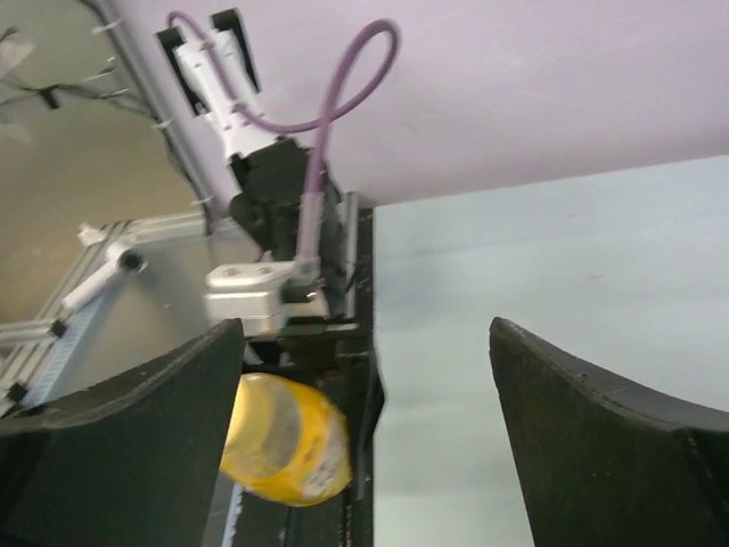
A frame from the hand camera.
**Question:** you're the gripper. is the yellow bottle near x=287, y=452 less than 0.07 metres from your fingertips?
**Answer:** No

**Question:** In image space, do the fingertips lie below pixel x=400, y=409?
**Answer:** No

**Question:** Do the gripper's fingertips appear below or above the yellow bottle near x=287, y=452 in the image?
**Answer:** Above

